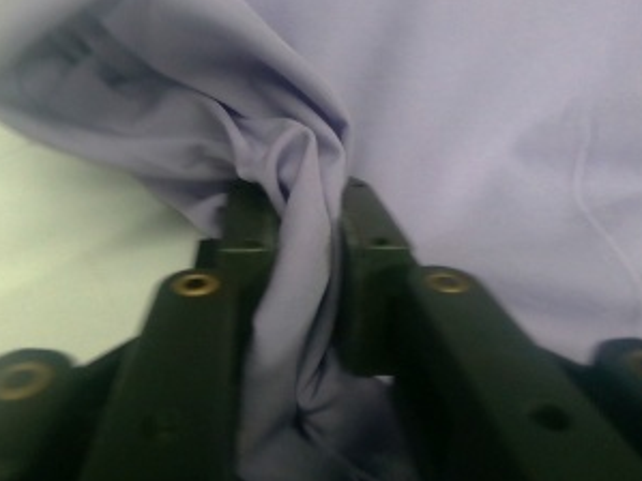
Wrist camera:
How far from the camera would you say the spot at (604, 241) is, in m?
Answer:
0.114
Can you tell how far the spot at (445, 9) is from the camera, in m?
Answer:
0.117
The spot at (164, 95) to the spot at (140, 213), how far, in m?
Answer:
0.025
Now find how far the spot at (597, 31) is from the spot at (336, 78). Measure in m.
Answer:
0.075
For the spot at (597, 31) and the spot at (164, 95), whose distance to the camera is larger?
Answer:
spot at (597, 31)
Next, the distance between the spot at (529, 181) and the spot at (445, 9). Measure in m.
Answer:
0.046
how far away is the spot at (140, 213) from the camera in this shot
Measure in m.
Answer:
0.094
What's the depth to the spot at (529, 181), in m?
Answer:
0.113
